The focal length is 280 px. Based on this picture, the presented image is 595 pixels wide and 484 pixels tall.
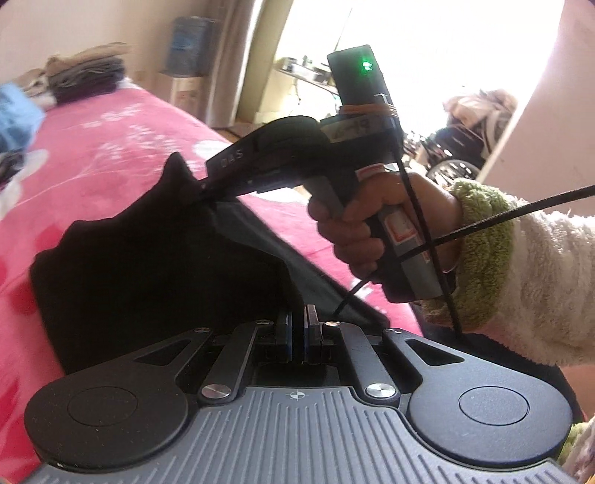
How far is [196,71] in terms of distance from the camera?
1370mm

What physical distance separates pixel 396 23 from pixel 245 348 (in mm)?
2422

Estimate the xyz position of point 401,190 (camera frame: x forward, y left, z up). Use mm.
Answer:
(177, -68, 36)

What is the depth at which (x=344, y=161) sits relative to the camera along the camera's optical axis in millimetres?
173

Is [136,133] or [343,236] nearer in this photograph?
[343,236]

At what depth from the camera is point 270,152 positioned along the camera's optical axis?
0.157m

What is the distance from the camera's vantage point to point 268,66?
1576mm

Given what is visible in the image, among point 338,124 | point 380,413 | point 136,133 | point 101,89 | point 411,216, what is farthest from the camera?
point 101,89

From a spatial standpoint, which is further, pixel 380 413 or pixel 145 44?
pixel 145 44

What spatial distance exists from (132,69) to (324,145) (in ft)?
5.744

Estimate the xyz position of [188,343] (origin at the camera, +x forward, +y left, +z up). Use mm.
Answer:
(86, 39, -34)

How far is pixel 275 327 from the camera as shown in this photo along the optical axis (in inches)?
4.23

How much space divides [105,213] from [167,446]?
1.001ft

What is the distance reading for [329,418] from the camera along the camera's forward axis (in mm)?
52

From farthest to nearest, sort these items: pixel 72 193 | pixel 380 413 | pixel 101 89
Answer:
pixel 101 89 → pixel 72 193 → pixel 380 413

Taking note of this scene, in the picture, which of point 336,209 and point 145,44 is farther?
point 145,44

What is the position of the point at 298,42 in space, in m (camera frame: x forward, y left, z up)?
(1.626, 0.014, 1.460)

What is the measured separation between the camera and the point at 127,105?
0.488 meters

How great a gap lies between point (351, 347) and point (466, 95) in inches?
64.30

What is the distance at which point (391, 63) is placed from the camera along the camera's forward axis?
1770 millimetres

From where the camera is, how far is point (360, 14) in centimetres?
165.9

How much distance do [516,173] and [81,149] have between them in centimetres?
129.9

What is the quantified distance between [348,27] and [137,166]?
2.311 m
